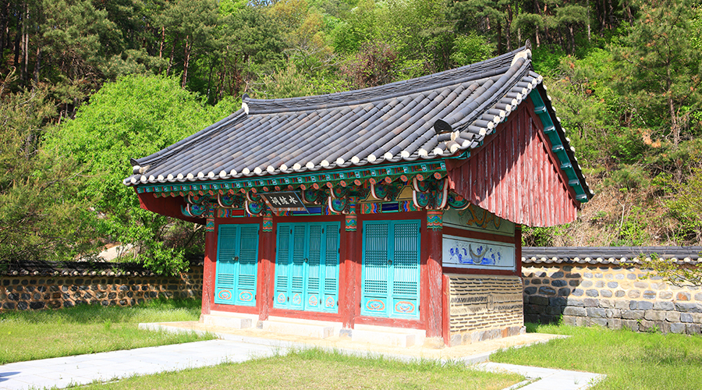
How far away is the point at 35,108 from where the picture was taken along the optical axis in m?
14.5

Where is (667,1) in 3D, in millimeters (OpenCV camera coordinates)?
(12348, -7567, 20422)

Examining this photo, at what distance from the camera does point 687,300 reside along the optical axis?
11977mm

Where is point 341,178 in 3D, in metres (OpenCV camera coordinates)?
(-0.17, -0.29, 8.98)

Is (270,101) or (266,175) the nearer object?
(266,175)

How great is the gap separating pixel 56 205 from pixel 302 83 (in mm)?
17195

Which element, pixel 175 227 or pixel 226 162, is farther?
pixel 175 227

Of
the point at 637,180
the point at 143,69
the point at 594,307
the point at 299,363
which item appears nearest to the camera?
the point at 299,363

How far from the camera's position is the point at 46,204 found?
11.4 meters

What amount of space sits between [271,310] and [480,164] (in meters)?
5.42

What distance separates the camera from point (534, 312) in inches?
561

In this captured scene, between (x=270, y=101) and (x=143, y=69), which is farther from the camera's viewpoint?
(x=143, y=69)

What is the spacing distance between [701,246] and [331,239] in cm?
826

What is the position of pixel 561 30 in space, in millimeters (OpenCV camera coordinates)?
(13312, -10397, 33125)

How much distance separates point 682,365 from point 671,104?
47.8 feet

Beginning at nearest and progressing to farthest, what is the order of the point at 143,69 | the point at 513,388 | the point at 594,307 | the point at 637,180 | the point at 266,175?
the point at 513,388, the point at 266,175, the point at 594,307, the point at 637,180, the point at 143,69

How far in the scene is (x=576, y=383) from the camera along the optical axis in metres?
6.83

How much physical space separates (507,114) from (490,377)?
14.1 ft

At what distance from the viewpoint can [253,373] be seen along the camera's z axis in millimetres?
6883

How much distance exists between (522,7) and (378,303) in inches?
1118

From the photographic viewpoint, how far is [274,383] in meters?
6.33

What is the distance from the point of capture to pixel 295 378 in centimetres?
657

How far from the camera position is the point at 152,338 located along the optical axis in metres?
9.87
